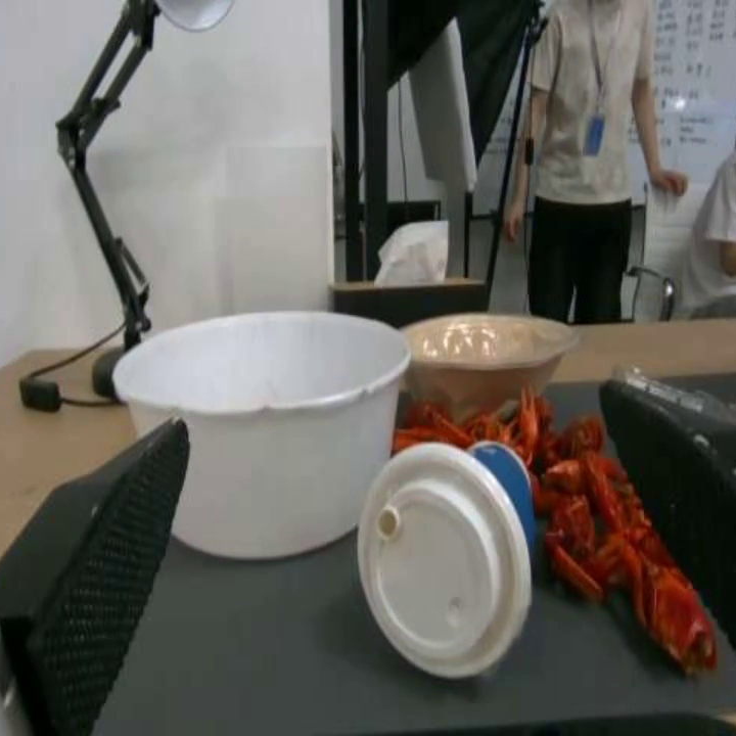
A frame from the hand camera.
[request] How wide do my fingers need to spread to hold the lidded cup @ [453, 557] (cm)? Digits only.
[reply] 8.5
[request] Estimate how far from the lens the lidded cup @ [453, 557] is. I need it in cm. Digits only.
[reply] 22.7
